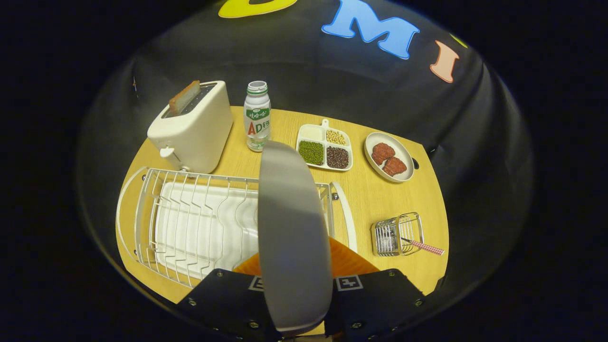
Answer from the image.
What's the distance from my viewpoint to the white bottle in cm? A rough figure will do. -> 23 cm
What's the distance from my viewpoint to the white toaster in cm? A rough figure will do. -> 19 cm
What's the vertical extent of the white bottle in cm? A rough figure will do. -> 19 cm
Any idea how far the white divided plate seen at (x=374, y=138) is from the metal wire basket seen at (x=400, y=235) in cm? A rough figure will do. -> 36 cm
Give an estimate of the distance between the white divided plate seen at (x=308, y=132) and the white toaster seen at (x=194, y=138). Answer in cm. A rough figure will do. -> 30 cm
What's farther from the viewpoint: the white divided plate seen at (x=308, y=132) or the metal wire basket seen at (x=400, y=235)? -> the white divided plate
